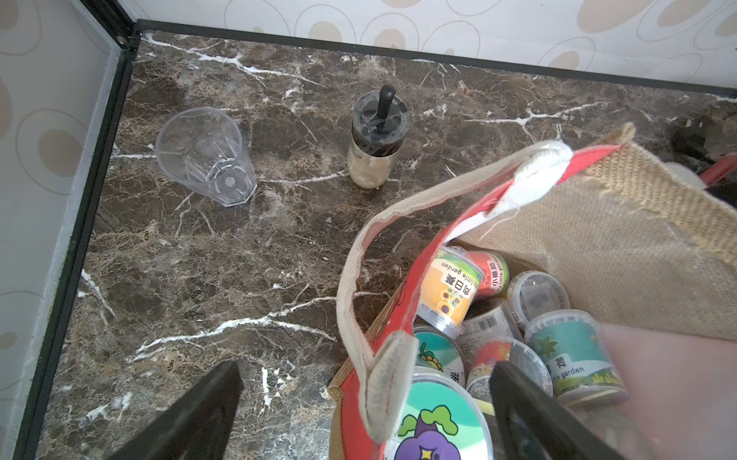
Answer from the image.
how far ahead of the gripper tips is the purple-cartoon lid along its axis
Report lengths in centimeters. 2.4 cm
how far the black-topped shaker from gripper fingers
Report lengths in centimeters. 22.5 cm
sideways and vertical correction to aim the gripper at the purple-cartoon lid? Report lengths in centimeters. Right 4.1 cm and down 8.1 cm
